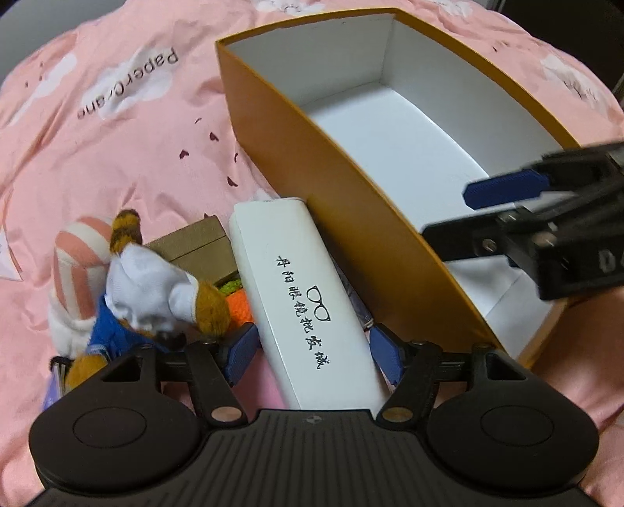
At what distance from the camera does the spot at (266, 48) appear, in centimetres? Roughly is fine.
Estimated at 22 centimetres.
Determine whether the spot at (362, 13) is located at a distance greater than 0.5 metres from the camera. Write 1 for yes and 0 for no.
0
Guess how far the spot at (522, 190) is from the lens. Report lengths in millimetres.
About 136 millimetres from the camera.
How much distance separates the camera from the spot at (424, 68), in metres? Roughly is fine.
Somewhere near 0.26 metres.
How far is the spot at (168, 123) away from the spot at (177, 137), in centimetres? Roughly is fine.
Roughly 5 centimetres.
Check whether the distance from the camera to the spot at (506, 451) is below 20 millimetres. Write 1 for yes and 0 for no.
0
